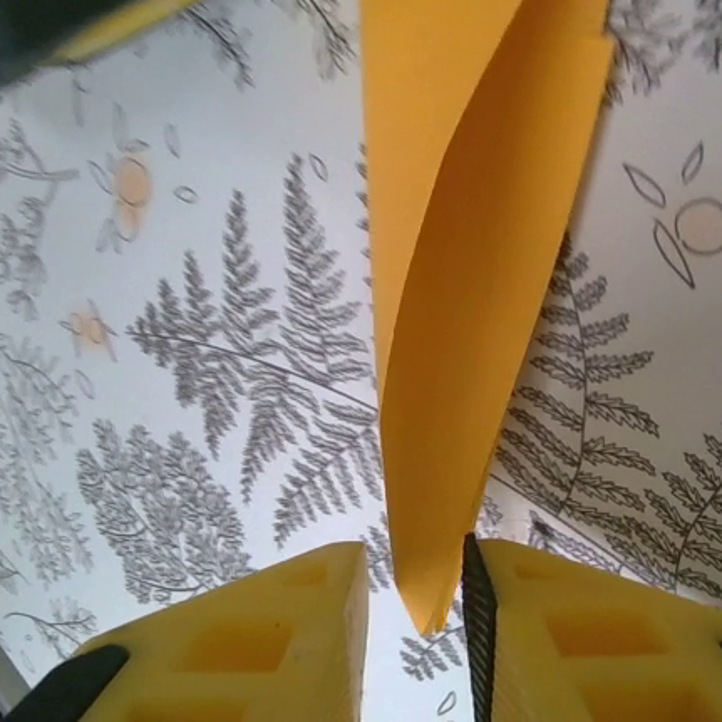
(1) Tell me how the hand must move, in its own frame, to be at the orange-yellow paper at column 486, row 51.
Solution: 0.010 m right, 0.067 m up and 0.032 m forward.
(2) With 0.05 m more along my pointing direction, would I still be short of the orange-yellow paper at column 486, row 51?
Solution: No.
